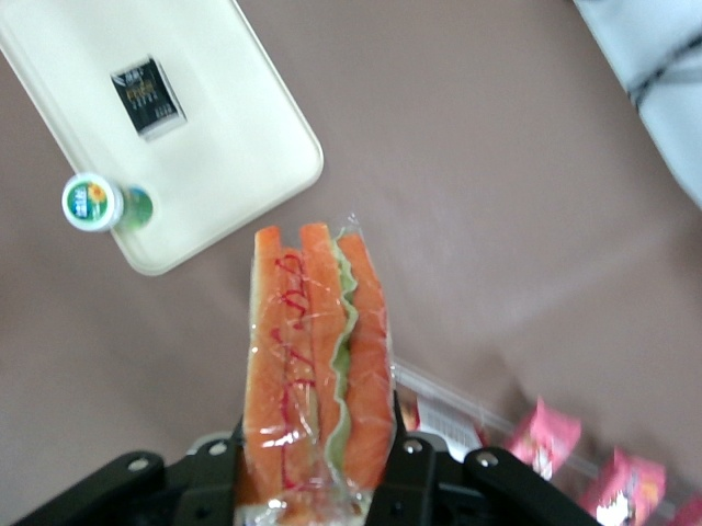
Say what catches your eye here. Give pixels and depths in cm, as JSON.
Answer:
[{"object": "sandwich", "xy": [316, 373], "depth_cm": 12.2}]

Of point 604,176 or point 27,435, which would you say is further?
point 27,435

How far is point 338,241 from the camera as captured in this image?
158 mm

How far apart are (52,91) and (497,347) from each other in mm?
612

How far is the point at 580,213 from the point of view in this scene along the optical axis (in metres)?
0.491

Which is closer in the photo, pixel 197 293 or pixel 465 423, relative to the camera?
pixel 465 423

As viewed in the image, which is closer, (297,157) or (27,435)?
(297,157)

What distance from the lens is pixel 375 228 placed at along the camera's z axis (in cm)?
49.9

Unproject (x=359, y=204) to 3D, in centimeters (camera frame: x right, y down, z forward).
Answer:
(0.4, -7.0, 49.7)

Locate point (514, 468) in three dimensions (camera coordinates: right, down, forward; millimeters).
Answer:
(37, 47, 97)

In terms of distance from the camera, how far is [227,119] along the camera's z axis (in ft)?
1.618

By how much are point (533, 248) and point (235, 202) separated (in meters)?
0.355

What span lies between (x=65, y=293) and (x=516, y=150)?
56.8 cm

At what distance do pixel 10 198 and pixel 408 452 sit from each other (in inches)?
23.83

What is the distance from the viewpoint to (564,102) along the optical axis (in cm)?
48.4

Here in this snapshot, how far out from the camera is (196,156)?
0.497 meters

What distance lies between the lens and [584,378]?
502 millimetres

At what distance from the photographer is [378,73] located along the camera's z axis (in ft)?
1.600
